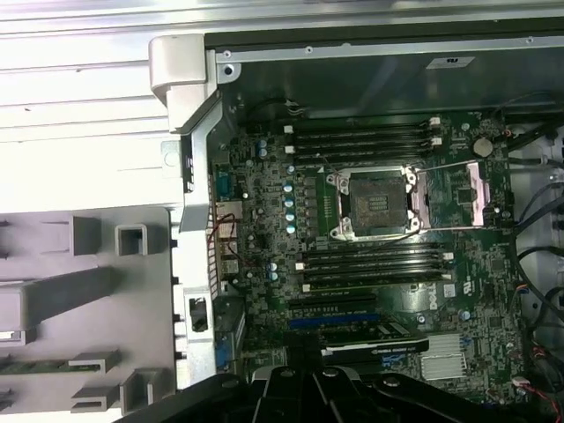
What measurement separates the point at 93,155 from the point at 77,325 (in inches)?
7.12

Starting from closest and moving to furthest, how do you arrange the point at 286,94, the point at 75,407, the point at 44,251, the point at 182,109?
the point at 182,109, the point at 286,94, the point at 75,407, the point at 44,251

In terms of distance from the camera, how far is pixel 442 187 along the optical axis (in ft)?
1.19

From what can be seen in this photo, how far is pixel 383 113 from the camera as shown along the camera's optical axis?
0.36 m

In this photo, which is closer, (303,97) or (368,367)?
(303,97)

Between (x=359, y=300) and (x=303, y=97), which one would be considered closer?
(x=303, y=97)

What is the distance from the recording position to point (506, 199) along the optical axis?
363mm

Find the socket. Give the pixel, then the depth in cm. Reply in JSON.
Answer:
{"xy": [375, 204], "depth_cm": 35.9}

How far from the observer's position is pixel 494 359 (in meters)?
0.36

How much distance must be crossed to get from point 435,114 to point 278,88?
188 millimetres

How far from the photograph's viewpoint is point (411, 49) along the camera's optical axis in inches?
8.44

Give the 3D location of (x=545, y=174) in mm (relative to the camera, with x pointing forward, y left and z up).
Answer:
(379, -290, 45)

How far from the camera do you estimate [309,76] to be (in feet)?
0.82

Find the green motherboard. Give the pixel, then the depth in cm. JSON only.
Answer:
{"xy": [264, 229], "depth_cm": 35.7}

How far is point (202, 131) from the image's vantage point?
22.3cm

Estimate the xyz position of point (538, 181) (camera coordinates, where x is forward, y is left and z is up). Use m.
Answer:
(0.379, -0.281, 0.037)

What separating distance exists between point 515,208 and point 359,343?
0.783 ft

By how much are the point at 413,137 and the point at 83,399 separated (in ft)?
1.38

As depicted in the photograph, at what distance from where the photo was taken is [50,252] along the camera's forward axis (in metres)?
0.36
